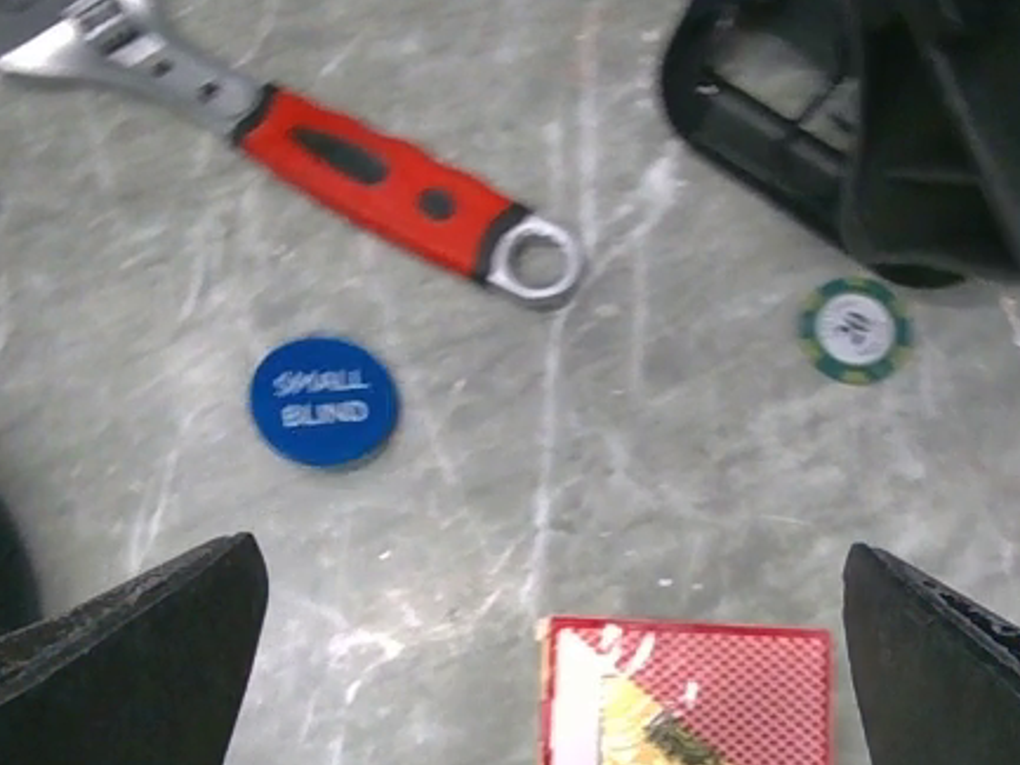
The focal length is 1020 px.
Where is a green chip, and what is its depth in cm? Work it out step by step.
Position in the image: (853, 323)
Edges: (829, 282), (878, 379)
Size in the image = √((878 − 829)² + (379 − 282)²) = 109 px
Real size ≈ 3.9 cm
Depth = focal length × real size / size in the image = 1020 × 3.9 / 109 = 36.5 cm
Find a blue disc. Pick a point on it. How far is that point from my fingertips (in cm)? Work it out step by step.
Where the fingertips would meet: pixel (549, 566), depth ≈ 14.9 cm
Blue disc: pixel (326, 394), depth ≈ 34.7 cm
Forward = object depth − fingertip depth = 34.7 − 14.9 = 19.8 cm
Right of the fingertips ≈ -8.4 cm
Down from the fingertips ≈ -3.5 cm
Total distance = √(forward² + right² + down²) = √(19.8² + (-8.4)² + (-3.5)²) = 21.8 cm
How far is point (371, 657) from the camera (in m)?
0.338
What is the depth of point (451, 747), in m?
0.332
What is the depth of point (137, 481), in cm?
34.8
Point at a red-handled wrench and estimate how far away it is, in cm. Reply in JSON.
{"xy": [83, 34], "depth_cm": 36.9}
